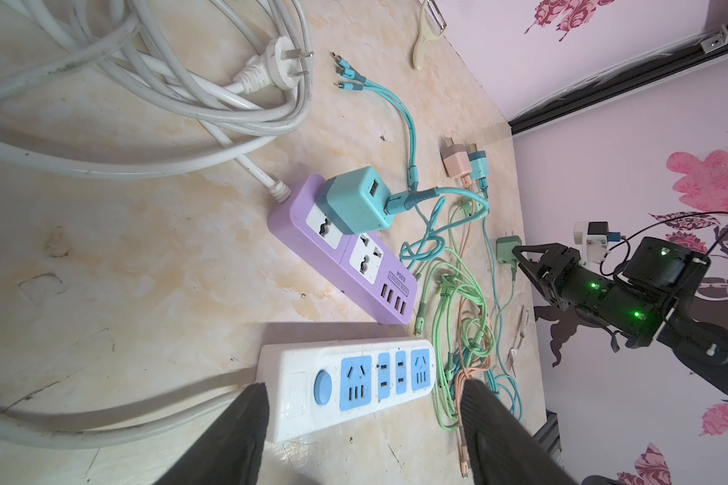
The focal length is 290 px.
Query: The teal charger located at (354, 196) width (inches)?
Result: 2.0
Query: How far back from the lens is the plug located at (453, 153) (inches)?
Result: 17.4
Query: Based on this photo, what's the distance between the plug located at (453, 153) and the purple power strip located at (385, 297) (inches)?
Result: 10.8
